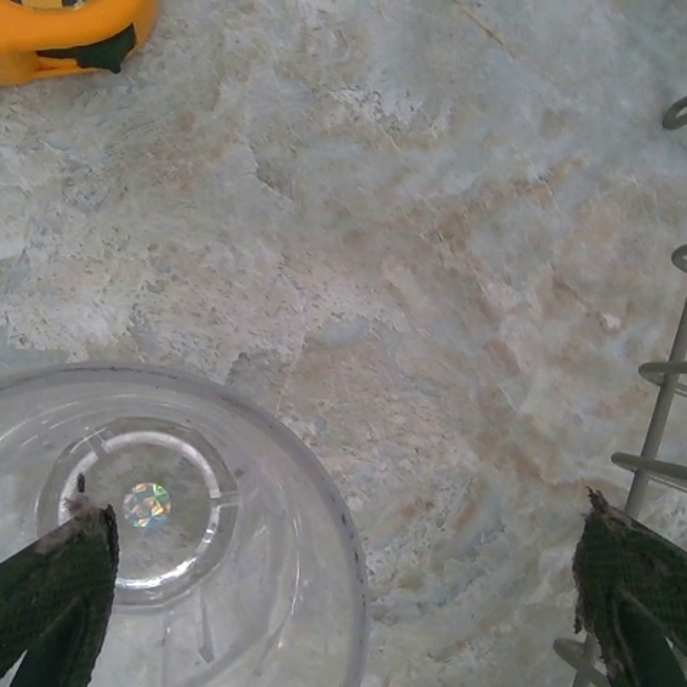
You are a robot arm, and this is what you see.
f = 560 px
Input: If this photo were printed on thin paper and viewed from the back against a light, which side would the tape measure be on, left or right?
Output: right
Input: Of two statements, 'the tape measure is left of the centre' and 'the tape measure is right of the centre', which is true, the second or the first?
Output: the first
